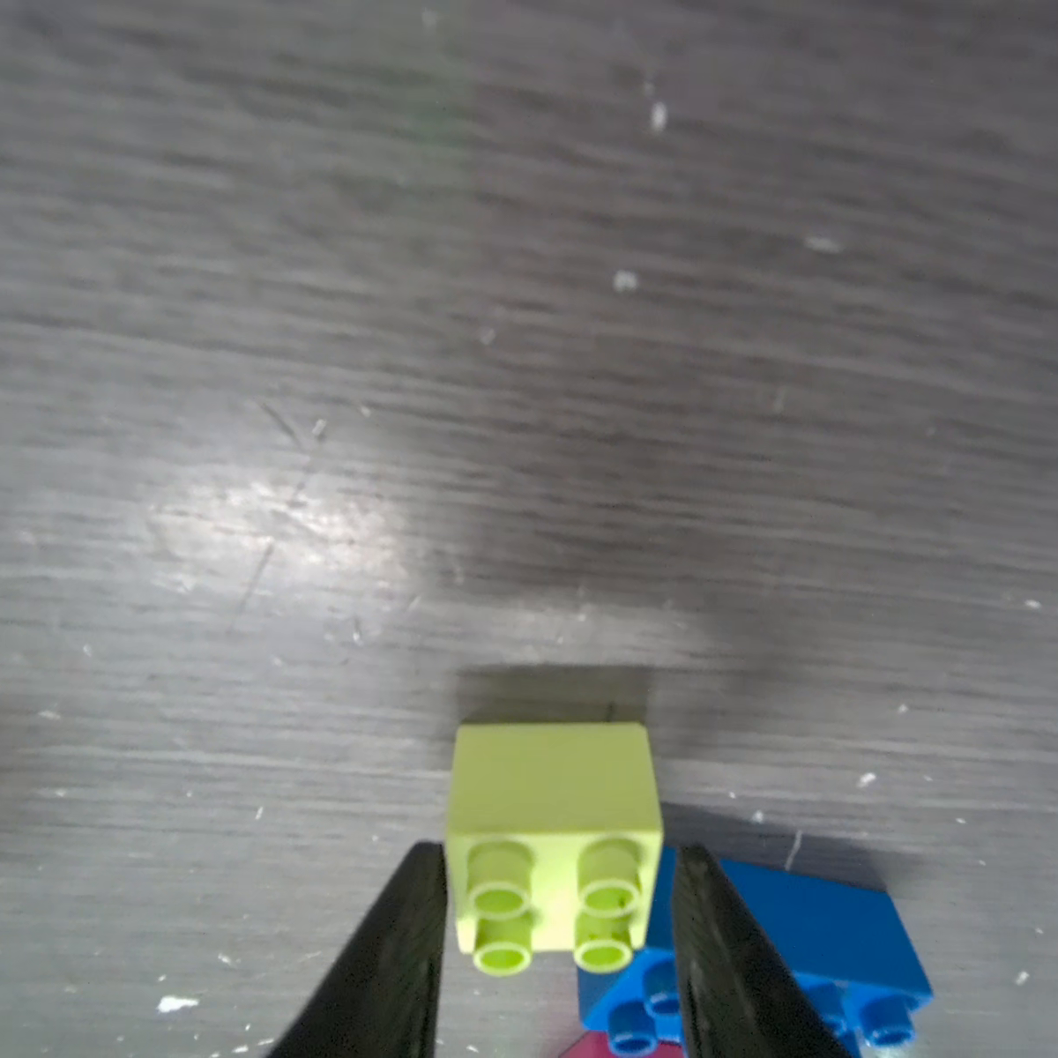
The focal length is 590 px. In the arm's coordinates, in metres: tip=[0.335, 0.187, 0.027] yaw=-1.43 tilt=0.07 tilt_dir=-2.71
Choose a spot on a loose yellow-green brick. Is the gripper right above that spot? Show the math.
Loose yellow-green brick: at (549, 778)
Going straight down, the gripper lands at: (577, 872)
Gap right in the picture ≈ -0.005 m
Gap up in the picture ≈ 0.016 m
Picture right, in the arm's axes = (cos(yaw), sin(yaw)) = (cos(-1.43), sin(-1.43)) = (0.140, -0.990)
Picture up, in the arm's axes = (-sin(yaw), cos(yaw)) = (0.990, 0.140)
Move = gap right × picture right + gap up × picture up = -0.005 × (0.140, -0.990) + 0.016 × (0.990, 0.140) = (0.015, 0.007) m
New position = tip + move = (0.335, 0.187) + (0.015, 0.007) = (0.350, 0.194) m
Length of the move = √(0.015² + 0.007²) = 0.017 m
Lined up (within 0.02 m)? 0.017 < 0.02, so yes
